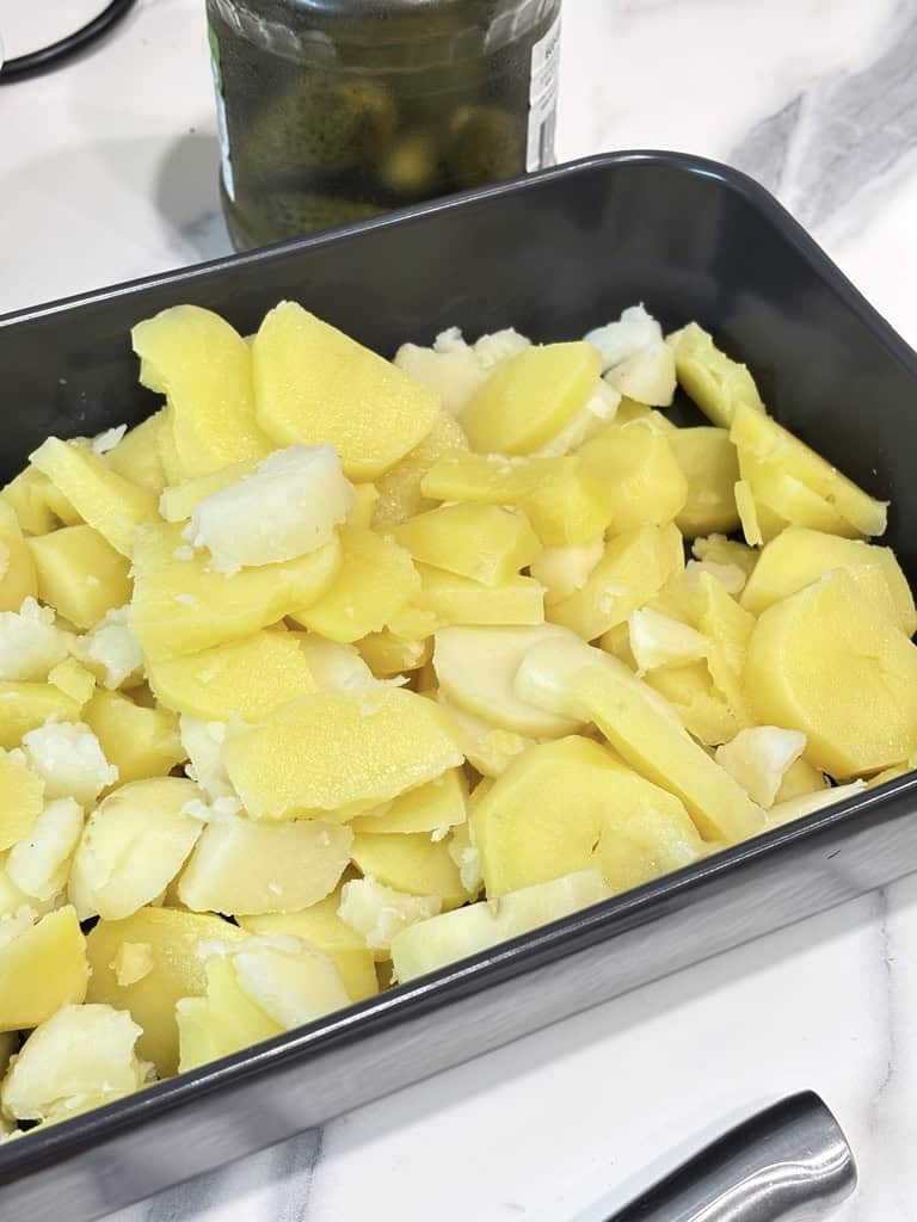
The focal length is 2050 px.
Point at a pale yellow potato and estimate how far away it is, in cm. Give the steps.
Position in the image: (578, 820)
Edge pixels: (471, 818), (694, 825)
Apparent span = √((694 - 471)² + (825 - 818)²) = 223 px
Real span ≈ 4.6 cm
Distance from the camera = focal length × real span / apparent span = 2050 × 4.6 / 223 = 42.3 cm
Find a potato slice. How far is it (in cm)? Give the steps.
Position in the image: (639, 730)
Edge pixels: (536, 646), (758, 831)
Apparent span = √((758 - 536)² + (831 - 646)²) = 289 px
Real span ≈ 6.2 cm
Distance from the camera = focal length × real span / apparent span = 2050 × 6.2 / 289 = 44.0 cm
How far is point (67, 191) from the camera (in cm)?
62.0
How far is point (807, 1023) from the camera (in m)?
0.438
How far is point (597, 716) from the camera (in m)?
0.438
